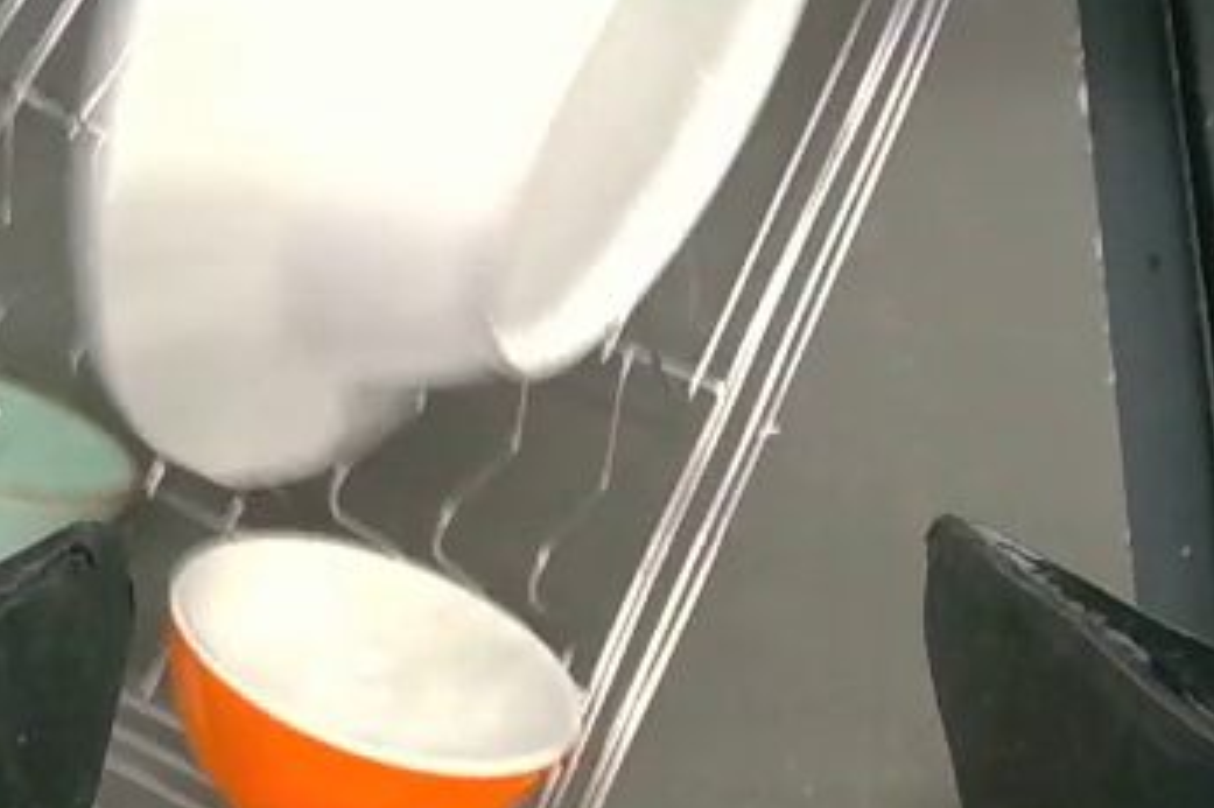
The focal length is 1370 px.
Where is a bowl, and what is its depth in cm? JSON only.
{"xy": [372, 666], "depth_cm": 39.9}
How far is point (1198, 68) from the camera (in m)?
0.495
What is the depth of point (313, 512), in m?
0.469
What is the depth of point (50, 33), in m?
0.527
